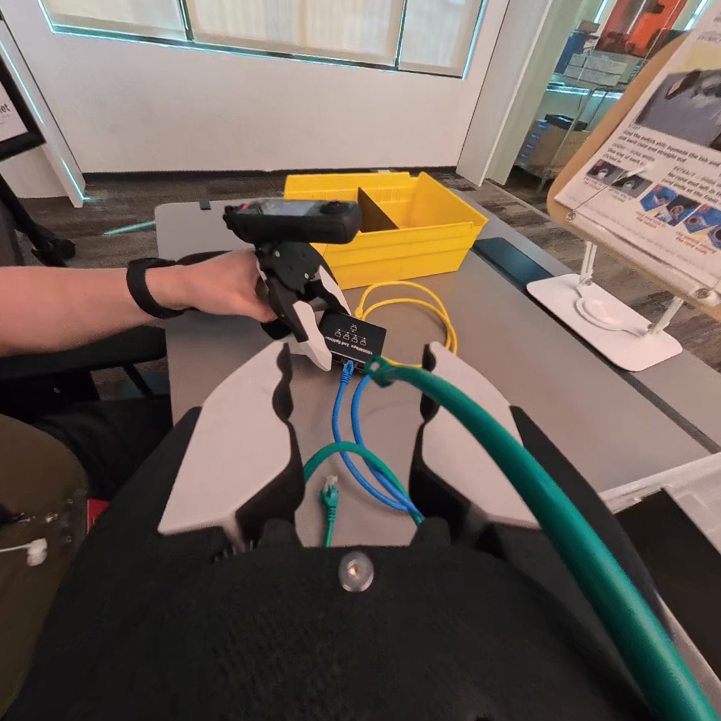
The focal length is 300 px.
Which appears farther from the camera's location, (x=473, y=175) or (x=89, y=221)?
(x=473, y=175)

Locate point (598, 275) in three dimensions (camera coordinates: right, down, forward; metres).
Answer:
(1.713, -0.616, 2.182)

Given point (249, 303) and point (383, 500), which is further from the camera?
point (249, 303)

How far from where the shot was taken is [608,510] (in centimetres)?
6.4

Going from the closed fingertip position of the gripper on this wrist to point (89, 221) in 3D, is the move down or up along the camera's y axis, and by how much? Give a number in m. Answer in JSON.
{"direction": "up", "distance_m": 0.841}

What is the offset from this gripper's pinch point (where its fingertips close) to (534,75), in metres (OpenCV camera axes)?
(1.559, -2.548, 2.568)

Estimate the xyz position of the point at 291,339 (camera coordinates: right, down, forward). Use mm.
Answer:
(-86, -26, 377)

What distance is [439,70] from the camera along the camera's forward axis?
265.8 centimetres

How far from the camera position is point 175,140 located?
2.20 meters

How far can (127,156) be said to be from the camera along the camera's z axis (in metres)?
2.15

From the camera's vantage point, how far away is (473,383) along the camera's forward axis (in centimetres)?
10.0

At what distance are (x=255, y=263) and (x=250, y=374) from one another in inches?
9.83

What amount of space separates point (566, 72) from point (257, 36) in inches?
102.65

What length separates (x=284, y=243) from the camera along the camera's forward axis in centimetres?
30.5

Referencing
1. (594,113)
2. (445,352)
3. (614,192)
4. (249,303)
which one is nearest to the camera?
(445,352)

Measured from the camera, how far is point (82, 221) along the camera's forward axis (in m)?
1.83

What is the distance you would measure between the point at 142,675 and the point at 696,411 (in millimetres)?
621

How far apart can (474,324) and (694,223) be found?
0.27 metres

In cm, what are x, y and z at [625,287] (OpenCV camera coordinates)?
(185.0, -51.3, 211.6)

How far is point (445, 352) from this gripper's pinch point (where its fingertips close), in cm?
4.5

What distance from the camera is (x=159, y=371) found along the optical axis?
3.918 feet

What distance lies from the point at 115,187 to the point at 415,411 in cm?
286.4

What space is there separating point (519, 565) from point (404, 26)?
3507 mm

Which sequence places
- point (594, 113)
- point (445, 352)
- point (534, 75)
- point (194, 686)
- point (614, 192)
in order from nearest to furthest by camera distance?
point (194, 686), point (445, 352), point (614, 192), point (534, 75), point (594, 113)

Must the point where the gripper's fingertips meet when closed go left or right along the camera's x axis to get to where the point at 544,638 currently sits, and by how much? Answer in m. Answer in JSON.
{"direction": "right", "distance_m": 0.028}

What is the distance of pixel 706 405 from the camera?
42.8 cm
